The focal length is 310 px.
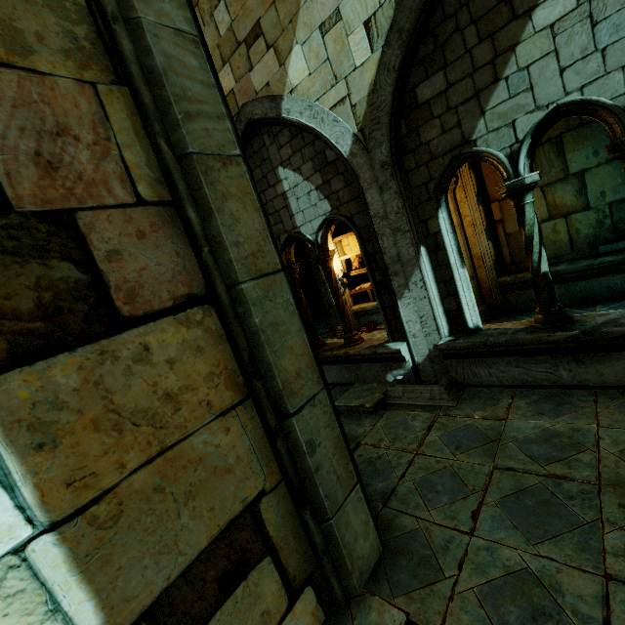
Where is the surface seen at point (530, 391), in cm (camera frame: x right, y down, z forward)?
(284, 102, 406)

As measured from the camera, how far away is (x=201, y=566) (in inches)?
68.6

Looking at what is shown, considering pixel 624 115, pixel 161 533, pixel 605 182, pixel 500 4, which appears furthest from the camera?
pixel 605 182

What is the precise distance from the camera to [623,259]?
18.4 feet

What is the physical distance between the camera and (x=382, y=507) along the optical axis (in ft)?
10.1

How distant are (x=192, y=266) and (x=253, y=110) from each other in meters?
4.89

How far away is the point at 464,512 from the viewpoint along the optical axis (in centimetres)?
275

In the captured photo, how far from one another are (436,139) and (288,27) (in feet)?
9.64

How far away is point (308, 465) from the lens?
2230 mm

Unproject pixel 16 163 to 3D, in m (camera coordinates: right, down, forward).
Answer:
(-1.36, -0.68, 1.43)

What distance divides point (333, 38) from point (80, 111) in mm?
4191

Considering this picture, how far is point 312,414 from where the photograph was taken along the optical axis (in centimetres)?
232

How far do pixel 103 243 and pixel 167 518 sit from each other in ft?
4.88

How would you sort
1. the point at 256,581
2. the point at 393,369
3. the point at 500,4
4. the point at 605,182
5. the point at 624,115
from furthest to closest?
the point at 605,182
the point at 393,369
the point at 500,4
the point at 624,115
the point at 256,581

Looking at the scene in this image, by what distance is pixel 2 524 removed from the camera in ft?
4.06

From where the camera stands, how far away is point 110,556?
1.46 meters

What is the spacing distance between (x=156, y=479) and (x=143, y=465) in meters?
0.11

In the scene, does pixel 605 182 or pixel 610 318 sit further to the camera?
pixel 605 182

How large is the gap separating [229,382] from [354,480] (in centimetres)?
137

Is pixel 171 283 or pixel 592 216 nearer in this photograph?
pixel 171 283

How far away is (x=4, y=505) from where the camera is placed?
1.25 metres

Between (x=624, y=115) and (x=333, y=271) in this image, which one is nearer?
(x=624, y=115)

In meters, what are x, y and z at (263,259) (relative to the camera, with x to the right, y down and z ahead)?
(-0.35, -0.37, 2.20)
